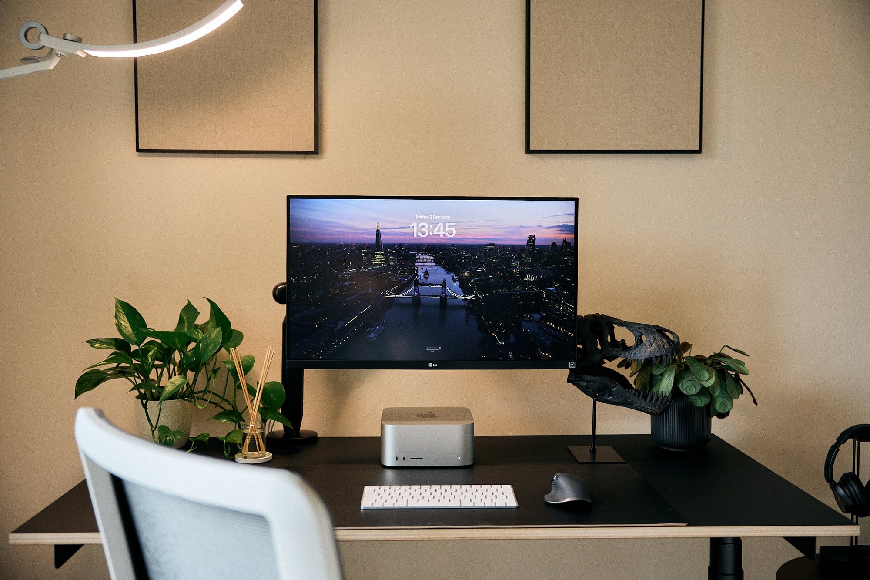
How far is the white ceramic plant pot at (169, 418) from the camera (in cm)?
153.7
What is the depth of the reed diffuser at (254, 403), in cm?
150.8
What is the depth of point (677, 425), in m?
1.62
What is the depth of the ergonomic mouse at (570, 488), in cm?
126.4
